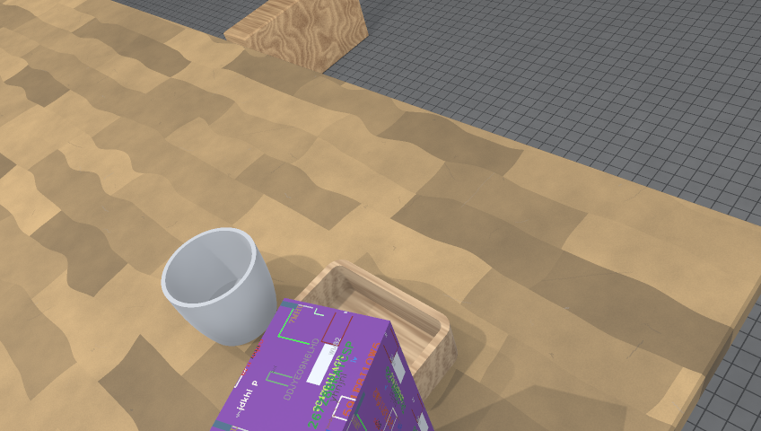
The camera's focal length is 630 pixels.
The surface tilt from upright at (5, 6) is 90°.
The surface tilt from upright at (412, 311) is 1°.
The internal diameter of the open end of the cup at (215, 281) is 6.1 centimetres.
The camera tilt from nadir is 45°.
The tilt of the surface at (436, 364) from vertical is 0°.
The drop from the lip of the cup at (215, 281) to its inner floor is 4.9 centimetres.
